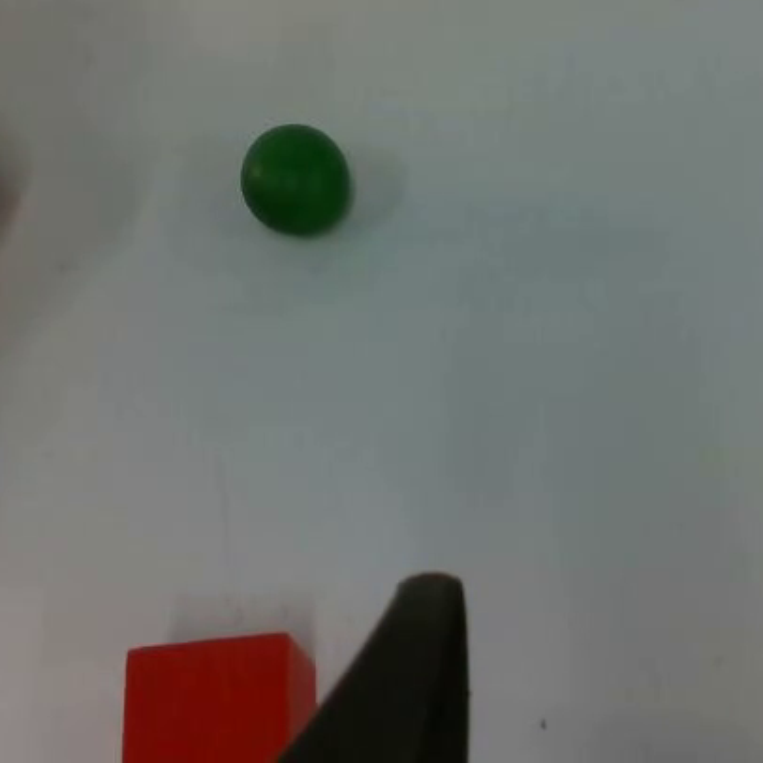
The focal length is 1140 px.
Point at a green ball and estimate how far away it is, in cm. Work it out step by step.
Pixel: (295, 170)
Edges: (241, 179), (350, 179)
Size in pixels = 350 − 241 = 109 px
True size ≈ 4.3 cm
Distance from the camera = focal length × true size / size in pixels = 1140 × 4.3 / 109 = 45.0 cm
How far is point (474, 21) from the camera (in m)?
0.54
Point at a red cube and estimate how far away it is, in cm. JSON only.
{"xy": [232, 698], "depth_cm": 34.3}
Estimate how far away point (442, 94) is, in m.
0.52
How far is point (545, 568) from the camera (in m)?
0.41
